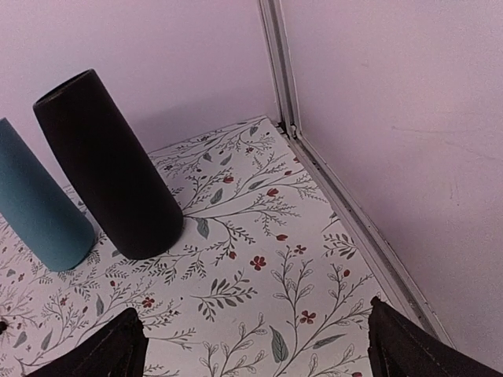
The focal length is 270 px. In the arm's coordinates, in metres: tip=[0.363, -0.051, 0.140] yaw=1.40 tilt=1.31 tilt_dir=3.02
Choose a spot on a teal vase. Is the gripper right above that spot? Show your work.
Teal vase: pixel (37, 210)
Where the gripper would land: (288, 376)
Gap right in the image: about -0.269 m
Gap up in the image: about 0.139 m
Image right, in the arm's axes = (cos(yaw), sin(yaw)) = (cos(1.40), sin(1.40)) = (0.170, 0.985)
Image up, in the arm's axes = (-sin(yaw), cos(yaw)) = (-0.985, 0.170)
Move = gap right * image right + gap up * image up = -0.269 * (0.170, 0.985) + 0.139 * (-0.985, 0.170) = (-0.183, -0.241) m
Target = tip + move = (0.363, -0.051) + (-0.183, -0.241) = (0.180, -0.292) m
Length of the move = sqrt((-0.183)^2 + (-0.241)^2) = 0.303 m
Lined up (within 0.02 m)? 0.303 >= 0.02, so no
